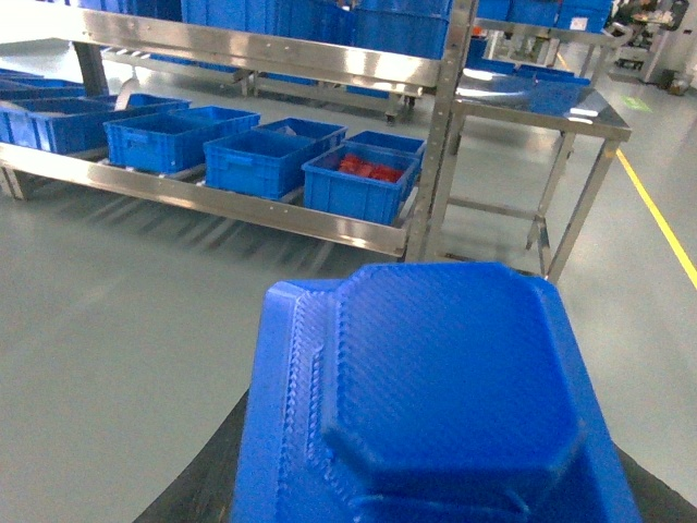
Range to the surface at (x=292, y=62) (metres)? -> 1.302
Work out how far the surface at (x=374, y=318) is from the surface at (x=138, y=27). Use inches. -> 65.8
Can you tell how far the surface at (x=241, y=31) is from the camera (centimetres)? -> 135.0
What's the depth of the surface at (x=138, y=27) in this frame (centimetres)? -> 137.8
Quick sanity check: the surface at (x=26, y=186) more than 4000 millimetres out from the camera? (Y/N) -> N
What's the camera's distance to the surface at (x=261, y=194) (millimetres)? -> 1657
